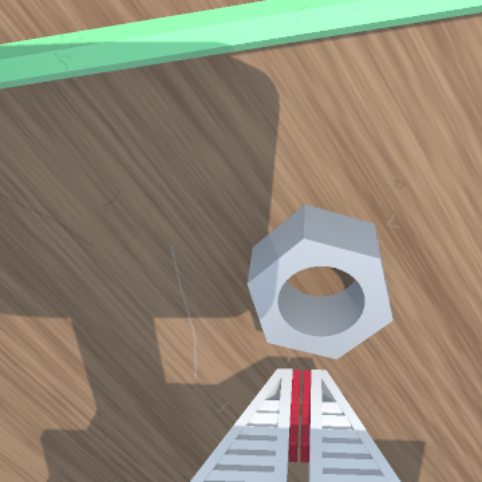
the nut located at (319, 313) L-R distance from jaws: right: 0.4 cm
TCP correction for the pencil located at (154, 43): left: 2.4 cm and up: 6.9 cm
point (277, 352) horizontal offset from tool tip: left: 0.6 cm
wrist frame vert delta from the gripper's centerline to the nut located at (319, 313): up: 1.3 cm
